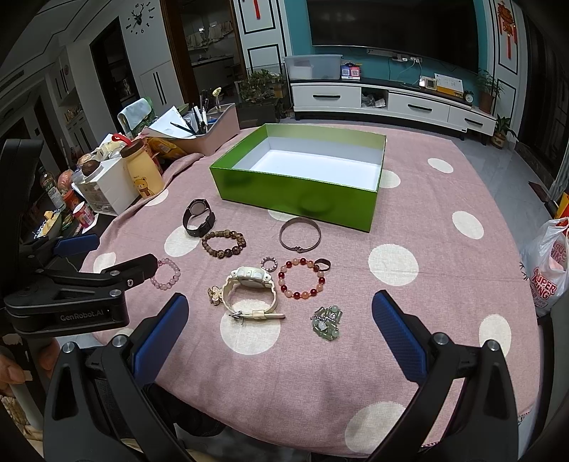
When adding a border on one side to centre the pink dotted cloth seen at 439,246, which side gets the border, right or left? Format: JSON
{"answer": "right"}

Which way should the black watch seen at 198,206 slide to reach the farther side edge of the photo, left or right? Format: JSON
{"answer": "right"}

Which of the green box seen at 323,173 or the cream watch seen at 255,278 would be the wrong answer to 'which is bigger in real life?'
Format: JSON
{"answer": "the cream watch"}

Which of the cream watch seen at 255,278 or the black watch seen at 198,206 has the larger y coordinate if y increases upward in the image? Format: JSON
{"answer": "the black watch"}

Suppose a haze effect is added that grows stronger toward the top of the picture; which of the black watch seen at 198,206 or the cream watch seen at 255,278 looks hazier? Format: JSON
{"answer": "the black watch"}

